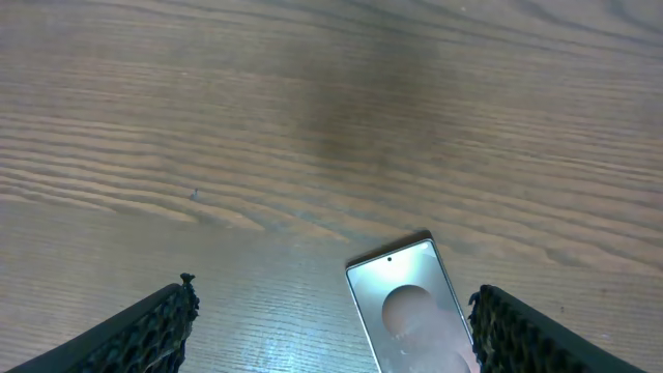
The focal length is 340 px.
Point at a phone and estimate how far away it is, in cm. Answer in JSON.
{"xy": [408, 307], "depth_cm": 27.1}
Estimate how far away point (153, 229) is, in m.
0.295
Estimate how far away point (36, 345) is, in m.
0.283
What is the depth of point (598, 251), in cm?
28.2
